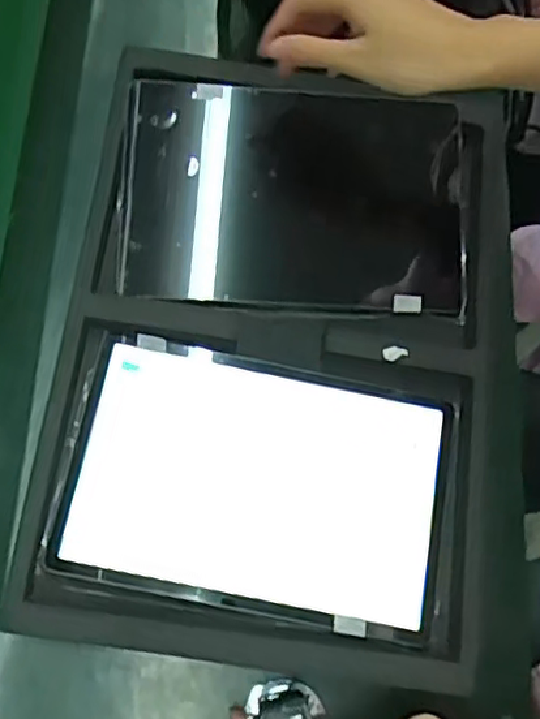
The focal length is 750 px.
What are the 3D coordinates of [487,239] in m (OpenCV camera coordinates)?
(0.168, -0.094, 0.587)

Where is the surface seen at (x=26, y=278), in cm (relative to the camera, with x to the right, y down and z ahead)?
(-18.0, -6.1, 55.1)

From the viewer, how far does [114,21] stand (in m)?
0.632

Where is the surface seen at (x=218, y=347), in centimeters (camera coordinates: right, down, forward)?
(-3.7, -0.9, 53.0)

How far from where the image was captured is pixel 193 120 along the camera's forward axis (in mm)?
572

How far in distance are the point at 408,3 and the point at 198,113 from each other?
0.643 feet

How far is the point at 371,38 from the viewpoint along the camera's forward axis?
1.440ft

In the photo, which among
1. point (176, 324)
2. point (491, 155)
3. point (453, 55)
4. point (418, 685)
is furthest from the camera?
point (491, 155)

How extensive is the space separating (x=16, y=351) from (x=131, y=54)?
0.806 feet

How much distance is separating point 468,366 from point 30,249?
13.04 inches

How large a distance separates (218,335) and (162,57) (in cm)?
23.3

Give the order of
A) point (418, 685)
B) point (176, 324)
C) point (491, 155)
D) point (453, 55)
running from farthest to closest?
point (491, 155) → point (176, 324) → point (418, 685) → point (453, 55)

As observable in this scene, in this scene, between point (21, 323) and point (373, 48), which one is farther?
point (21, 323)

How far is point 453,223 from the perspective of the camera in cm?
75.7

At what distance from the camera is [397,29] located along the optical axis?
0.428 meters

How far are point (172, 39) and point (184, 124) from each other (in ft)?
0.427

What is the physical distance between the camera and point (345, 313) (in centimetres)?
55.4

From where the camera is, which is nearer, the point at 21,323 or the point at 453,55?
the point at 453,55

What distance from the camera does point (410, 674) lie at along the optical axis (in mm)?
472

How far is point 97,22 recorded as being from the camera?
0.633m

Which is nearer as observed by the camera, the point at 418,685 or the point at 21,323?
the point at 418,685

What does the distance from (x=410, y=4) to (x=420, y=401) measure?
25.9 cm

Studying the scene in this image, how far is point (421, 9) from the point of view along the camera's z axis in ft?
1.410
